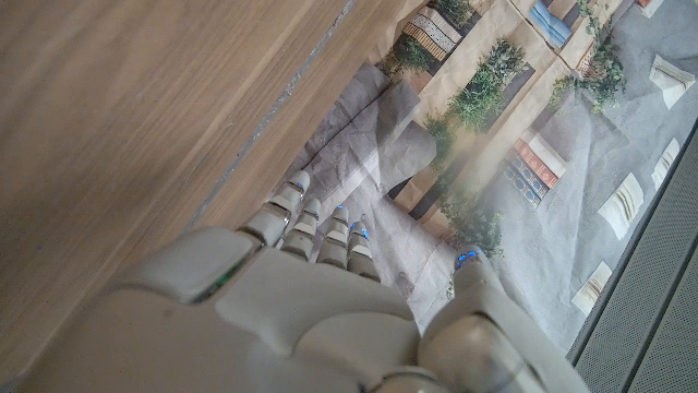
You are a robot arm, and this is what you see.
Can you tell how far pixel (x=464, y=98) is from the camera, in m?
0.591
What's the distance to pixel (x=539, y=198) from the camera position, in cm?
61.4
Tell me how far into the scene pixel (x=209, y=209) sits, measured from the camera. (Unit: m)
0.309
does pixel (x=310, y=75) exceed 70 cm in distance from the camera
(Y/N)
N
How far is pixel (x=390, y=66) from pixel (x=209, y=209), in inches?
19.5
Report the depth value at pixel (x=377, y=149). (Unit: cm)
60.1
